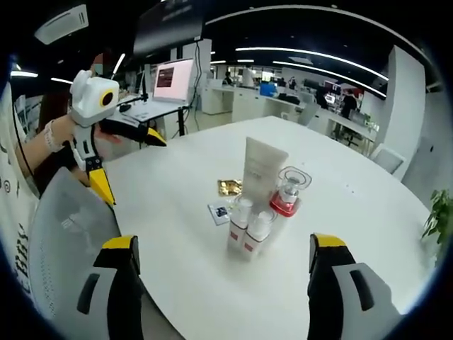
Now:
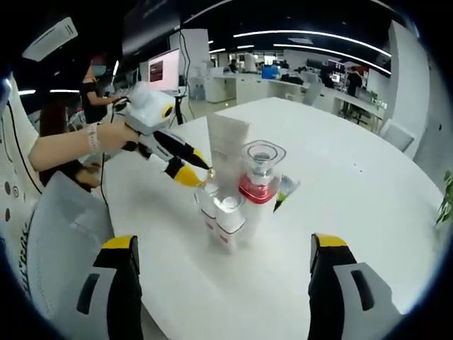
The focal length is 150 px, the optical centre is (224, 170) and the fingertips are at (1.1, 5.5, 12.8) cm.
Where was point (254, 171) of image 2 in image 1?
[286, 191]
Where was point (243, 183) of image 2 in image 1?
[274, 199]
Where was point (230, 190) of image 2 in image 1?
[263, 205]
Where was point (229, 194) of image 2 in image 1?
[263, 208]
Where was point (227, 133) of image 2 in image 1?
[265, 158]
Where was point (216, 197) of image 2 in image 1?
[252, 210]
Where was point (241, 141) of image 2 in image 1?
[279, 166]
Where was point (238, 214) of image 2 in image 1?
[268, 226]
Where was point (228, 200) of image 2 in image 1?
[264, 213]
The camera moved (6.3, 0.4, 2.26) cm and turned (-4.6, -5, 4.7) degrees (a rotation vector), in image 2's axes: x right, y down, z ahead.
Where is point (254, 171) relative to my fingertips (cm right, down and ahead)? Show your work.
Match in image 1: (286, 191)
Lens distortion: too large to triangulate
Depth ≈ 13.9 cm
Right of the camera = (x − centre x) × depth / focal length = (254 − 224) × 13.9 / 150 = 2.8 cm
Down from the camera = (y − centre y) × depth / focal length = (171 − 170) × 13.9 / 150 = 0.1 cm
Offset = (right, down, depth) − fingertips = (2.8, 0.1, 13.9) − (1.1, 5.5, 12.8) = (1.7, -5.4, 1.1) cm
Between the fingers? no
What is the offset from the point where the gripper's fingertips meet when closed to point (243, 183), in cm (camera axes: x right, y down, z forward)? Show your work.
Match in image 1: (274, 199)
Lens distortion: too large to triangulate
Depth ≈ 15.6 cm
Right of the camera = (x − centre x) × depth / focal length = (243 − 224) × 15.6 / 150 = 2.0 cm
Down from the camera = (y − centre y) × depth / focal length = (183 − 170) × 15.6 / 150 = 1.4 cm
Offset = (right, down, depth) − fingertips = (2.0, 1.4, 15.6) − (1.1, 5.5, 12.8) = (0.9, -4.1, 2.8) cm
Between the fingers? no
